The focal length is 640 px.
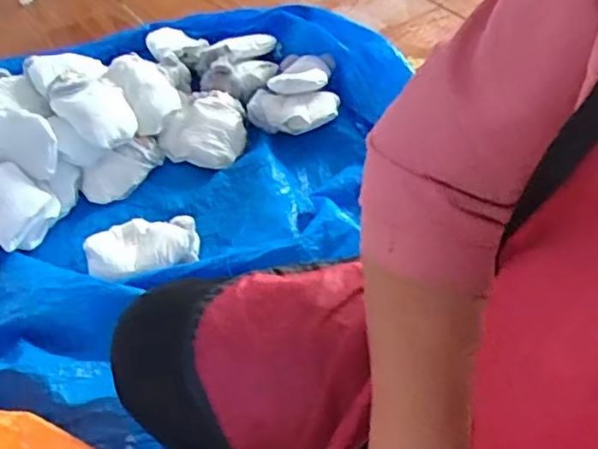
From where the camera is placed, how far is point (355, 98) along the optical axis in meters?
1.227

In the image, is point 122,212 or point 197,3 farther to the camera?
point 197,3

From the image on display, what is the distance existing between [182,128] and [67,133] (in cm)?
20.6

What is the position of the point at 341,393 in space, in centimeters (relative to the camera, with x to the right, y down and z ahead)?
(3.0, 11.8, 44.3)

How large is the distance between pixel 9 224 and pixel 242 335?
0.734m

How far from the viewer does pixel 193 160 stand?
1.197 meters

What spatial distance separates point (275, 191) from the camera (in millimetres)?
1102

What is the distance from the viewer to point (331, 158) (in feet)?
3.852

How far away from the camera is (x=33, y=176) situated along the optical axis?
1.099 metres

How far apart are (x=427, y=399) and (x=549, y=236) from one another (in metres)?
0.131

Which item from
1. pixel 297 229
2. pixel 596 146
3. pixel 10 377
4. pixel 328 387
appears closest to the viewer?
pixel 596 146

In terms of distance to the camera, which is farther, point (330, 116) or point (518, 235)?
point (330, 116)

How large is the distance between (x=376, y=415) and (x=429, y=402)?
0.032 m

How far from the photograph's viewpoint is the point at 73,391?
0.842m

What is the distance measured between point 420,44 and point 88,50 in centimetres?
73.3

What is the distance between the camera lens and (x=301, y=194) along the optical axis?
1.117 meters

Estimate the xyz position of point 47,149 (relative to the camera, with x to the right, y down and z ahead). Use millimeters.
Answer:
(-434, -129, 1096)

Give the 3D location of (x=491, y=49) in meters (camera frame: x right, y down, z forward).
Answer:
(0.093, -0.084, 0.306)

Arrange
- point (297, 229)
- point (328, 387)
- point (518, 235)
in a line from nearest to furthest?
1. point (518, 235)
2. point (328, 387)
3. point (297, 229)

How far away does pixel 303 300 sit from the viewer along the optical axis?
0.486m

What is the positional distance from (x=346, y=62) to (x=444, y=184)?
95.6 cm

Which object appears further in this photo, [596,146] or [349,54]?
[349,54]

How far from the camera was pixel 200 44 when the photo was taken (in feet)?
4.416
